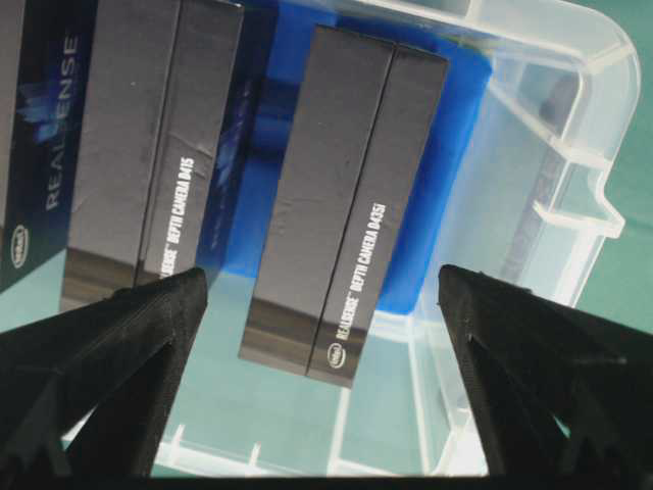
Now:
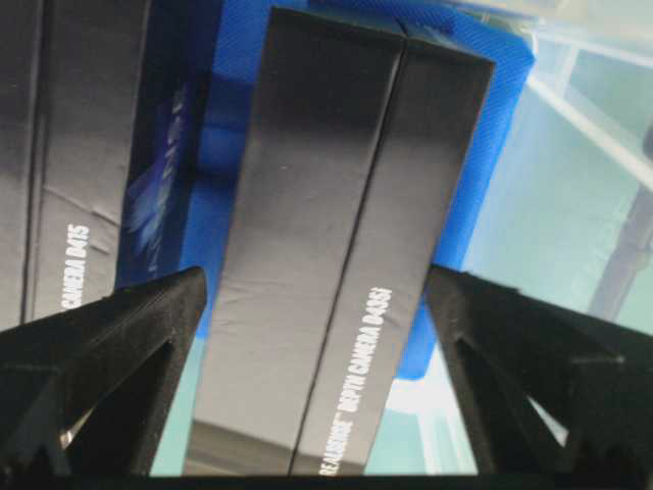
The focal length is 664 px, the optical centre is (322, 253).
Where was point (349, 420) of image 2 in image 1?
[356, 297]
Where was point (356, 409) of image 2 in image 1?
[361, 290]
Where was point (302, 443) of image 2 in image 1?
[325, 314]
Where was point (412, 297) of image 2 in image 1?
[399, 211]
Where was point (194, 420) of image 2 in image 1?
[254, 297]
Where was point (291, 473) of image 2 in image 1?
[316, 342]
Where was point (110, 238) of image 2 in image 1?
[207, 167]
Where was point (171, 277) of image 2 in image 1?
on the gripper
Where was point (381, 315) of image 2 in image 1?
[378, 223]
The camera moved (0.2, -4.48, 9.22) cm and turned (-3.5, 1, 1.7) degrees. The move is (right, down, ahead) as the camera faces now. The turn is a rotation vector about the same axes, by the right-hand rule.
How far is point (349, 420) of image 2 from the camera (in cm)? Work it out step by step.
In image 1: (356, 297)
Lens distortion: small
Corrected for the turn = (356, 297) rotated by (3.5, -1, -1.7) degrees = (345, 256)
Disparity in y = 256 − 420 = -164 px
Pixels from centre = 256 − 253 = 3 px
Depth = (focal length × move down − pixels from centre × move ahead) ÷ disparity = (664 × (-4.48) − 3 × 9.22) ÷ (-164) = (-2974.72 − 27.66) ÷ (-164) = -3002.38 ÷ (-164) = 18.3 cm
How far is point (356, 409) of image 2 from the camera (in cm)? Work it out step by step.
In image 1: (361, 290)
Lens distortion: small
Corrected for the turn = (361, 290) rotated by (3.5, -1, -1.7) degrees = (350, 248)
Disparity in y = 248 − 409 = -161 px
Pixels from centre = 248 − 253 = -5 px
Depth = (focal length × move down − pixels from centre × move ahead) ÷ disparity = (664 × (-4.48) − (-5) × 9.22) ÷ (-161) = (-2974.72 − (-46.1)) ÷ (-161) = -2928.62 ÷ (-161) = 18.2 cm
